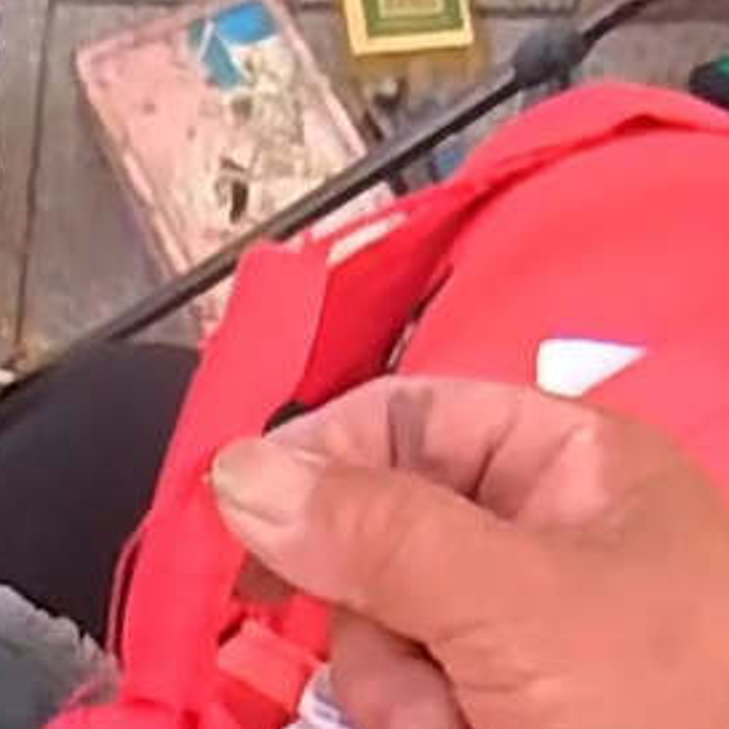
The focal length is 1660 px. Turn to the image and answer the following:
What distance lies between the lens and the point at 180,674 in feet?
0.930

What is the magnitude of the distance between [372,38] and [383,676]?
26.46 inches

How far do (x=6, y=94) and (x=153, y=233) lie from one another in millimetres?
137

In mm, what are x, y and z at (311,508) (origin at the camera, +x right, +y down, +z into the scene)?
(-8, 23, 260)

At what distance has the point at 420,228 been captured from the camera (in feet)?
1.597

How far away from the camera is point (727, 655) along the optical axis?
0.238m

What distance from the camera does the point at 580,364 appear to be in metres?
0.342

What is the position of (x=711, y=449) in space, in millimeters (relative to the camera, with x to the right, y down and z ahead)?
(67, 17, 332)

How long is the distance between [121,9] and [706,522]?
723mm

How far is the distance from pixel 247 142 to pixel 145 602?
57.9 centimetres

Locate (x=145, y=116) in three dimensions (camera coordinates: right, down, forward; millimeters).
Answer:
(-109, -123, 835)

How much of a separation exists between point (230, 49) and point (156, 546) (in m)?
0.618

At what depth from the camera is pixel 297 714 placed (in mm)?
301

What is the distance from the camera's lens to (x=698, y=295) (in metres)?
0.390

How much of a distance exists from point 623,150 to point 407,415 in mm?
217

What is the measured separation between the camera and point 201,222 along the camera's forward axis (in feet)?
2.666

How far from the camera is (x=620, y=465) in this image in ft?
0.879

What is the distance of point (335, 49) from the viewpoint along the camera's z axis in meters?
0.904
